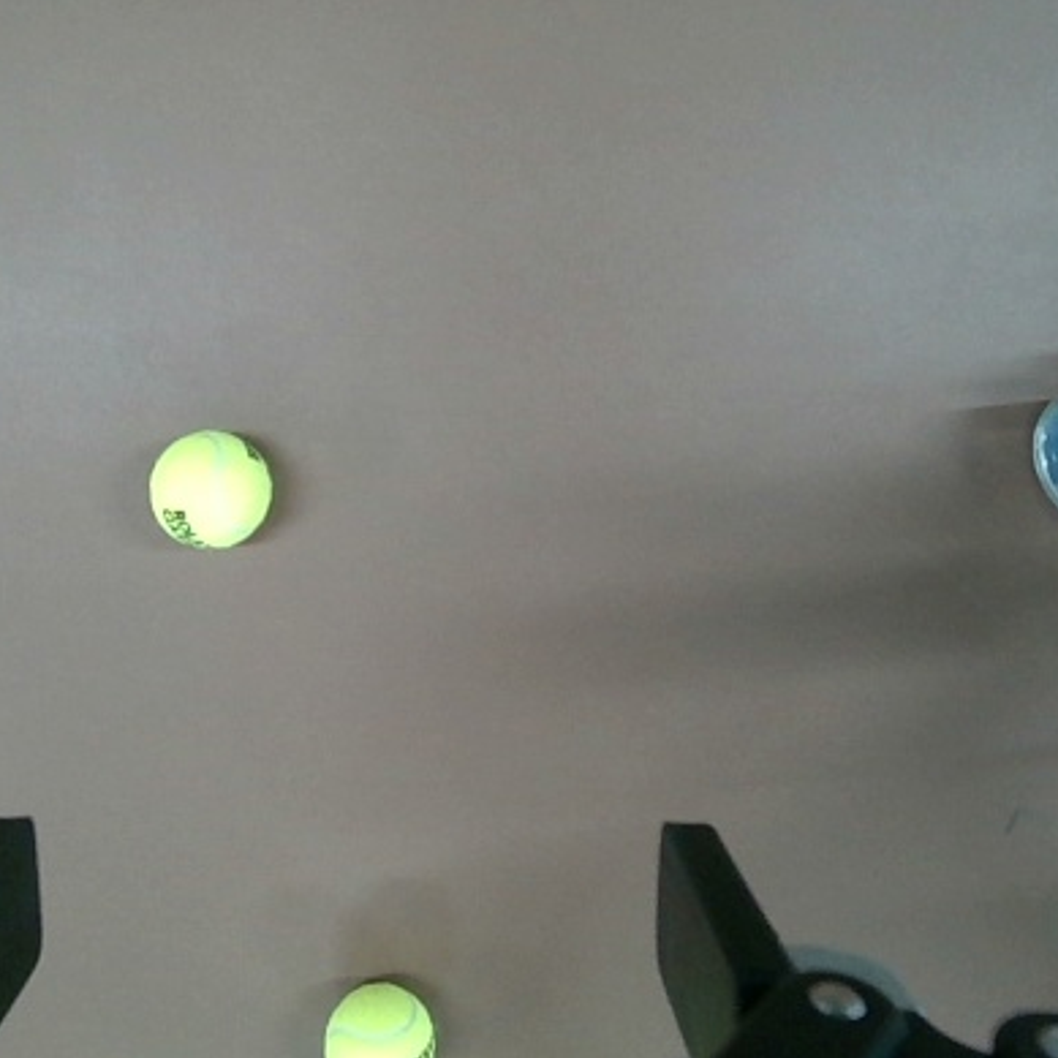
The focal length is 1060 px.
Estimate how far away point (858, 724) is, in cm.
66.2
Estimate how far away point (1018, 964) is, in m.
0.681
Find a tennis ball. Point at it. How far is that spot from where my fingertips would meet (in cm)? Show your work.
Where the fingertips would meet: pixel (347, 883), depth: about 16.4 cm
Tennis ball: pixel (379, 1029), depth: about 62.7 cm
Forward = object depth - fingertip depth = 62.7 - 16.4 = 46.3 cm
Right of the fingertips: about -1.0 cm
Down from the fingertips: about 26.3 cm
Distance = sqrt(forward^2 + right^2 + down^2) = sqrt(46.3^2 + (-1.0)^2 + 26.3^2) = 53.3 cm
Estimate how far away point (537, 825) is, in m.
0.666
